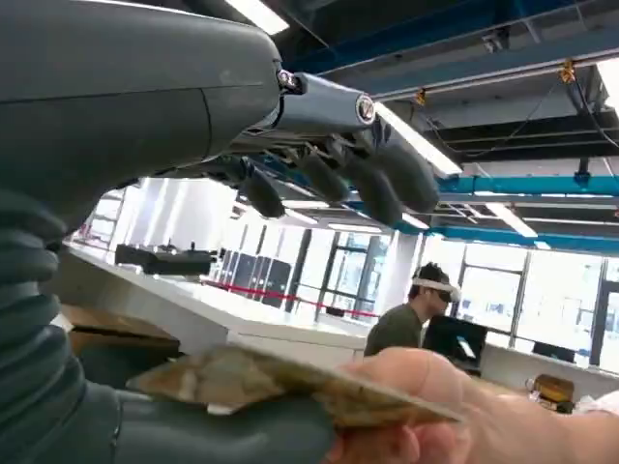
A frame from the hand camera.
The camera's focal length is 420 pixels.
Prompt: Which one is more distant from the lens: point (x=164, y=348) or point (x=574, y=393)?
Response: I'd go with point (x=574, y=393).

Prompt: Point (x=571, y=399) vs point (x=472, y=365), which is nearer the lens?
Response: The nearer one is point (x=571, y=399).

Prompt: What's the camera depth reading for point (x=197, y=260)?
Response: Roughly 0.87 m.

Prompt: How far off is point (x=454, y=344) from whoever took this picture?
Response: It's about 2.62 m away.

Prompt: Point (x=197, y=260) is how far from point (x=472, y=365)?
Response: The distance is about 2.27 m.

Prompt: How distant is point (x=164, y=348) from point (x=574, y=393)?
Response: approx 2.38 m

